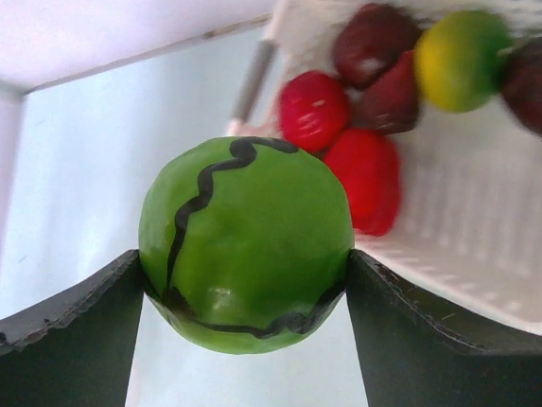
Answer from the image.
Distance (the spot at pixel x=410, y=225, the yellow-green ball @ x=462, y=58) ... 14.2cm
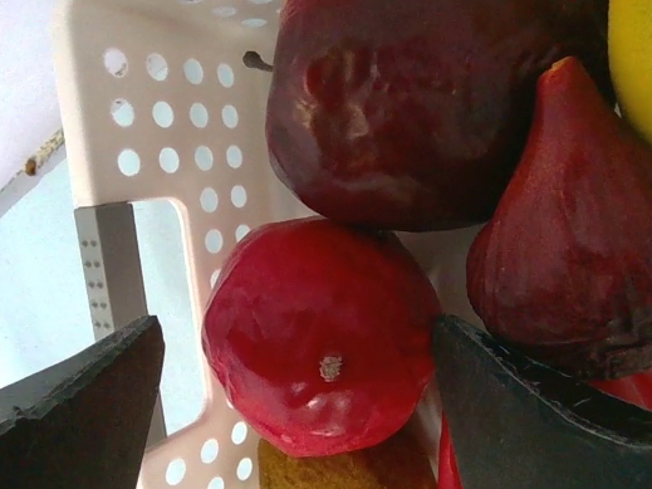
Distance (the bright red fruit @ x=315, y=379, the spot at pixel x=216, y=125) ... 10.5cm
